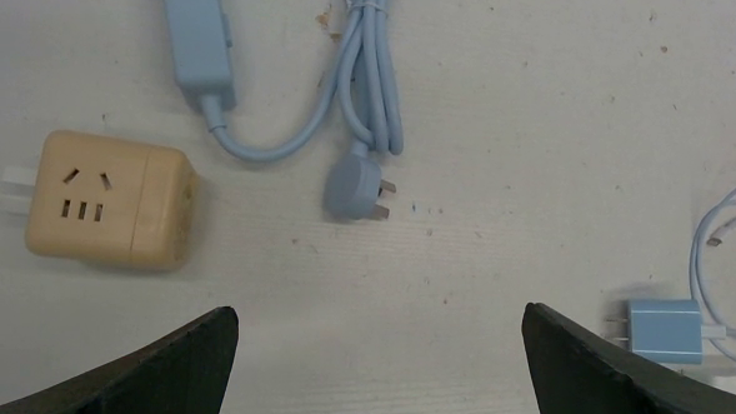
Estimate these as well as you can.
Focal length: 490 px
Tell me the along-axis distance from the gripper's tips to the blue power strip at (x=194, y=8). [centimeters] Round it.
About 17 cm along the axis.

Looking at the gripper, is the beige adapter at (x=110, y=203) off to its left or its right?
Left, as far as I can tell.

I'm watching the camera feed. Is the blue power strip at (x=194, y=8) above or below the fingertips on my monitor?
The blue power strip at (x=194, y=8) appears above the fingertips in the image.

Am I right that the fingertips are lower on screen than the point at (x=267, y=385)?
No.

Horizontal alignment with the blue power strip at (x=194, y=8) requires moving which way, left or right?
I'd say left.

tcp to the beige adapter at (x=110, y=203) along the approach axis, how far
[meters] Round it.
The beige adapter at (x=110, y=203) is 0.07 m ahead.

